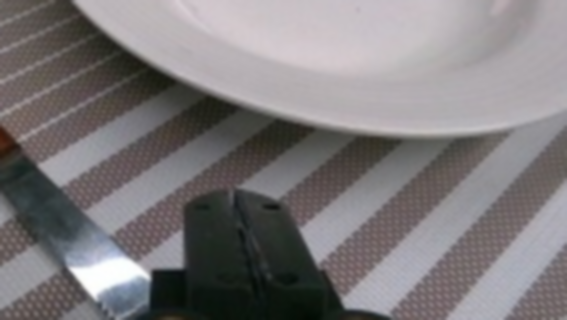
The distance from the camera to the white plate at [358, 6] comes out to 9 inches.
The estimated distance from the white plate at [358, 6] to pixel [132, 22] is 4 inches.
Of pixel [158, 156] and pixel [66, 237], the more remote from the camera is pixel [158, 156].
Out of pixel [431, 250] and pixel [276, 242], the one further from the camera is pixel [431, 250].
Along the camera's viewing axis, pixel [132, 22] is 6 inches out.
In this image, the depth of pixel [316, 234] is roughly 7 inches.
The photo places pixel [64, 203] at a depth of 6 inches.
